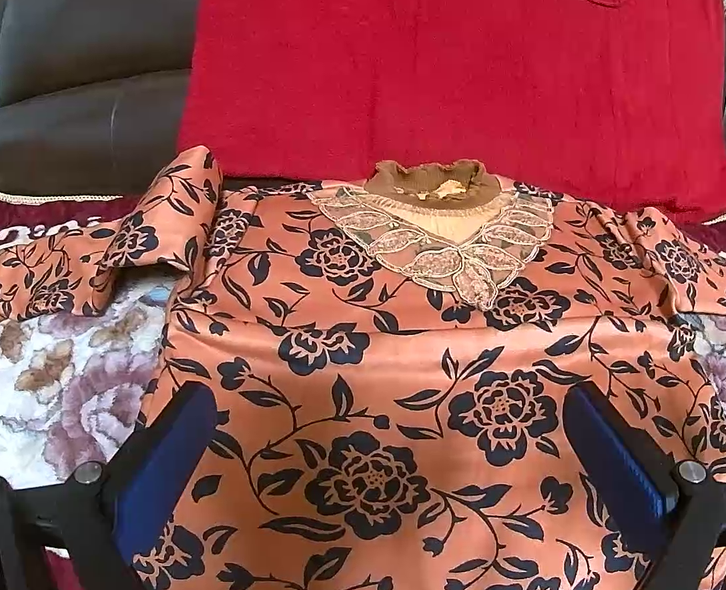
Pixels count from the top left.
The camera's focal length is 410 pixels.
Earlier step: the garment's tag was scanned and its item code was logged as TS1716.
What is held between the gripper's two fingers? Nothing is gripped between them; the fingers are wide open over the garment.
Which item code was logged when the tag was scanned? TS1716
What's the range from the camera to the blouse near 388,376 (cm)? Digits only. 28.5
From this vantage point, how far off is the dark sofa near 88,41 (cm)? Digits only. 42.7
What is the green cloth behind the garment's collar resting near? The cloth there is red, not green; it lies near dark upholstery.
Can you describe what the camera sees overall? A shiny orange garment with a dark floral pattern and a lace-trimmed neckline is spread out over a flowered fabric. A plain red cloth lies behind it, with dark, leather-like upholstery at the upper left. Two gripper fingers with blue pads reach in from the bottom corners.
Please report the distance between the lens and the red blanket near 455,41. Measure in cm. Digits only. 44.3
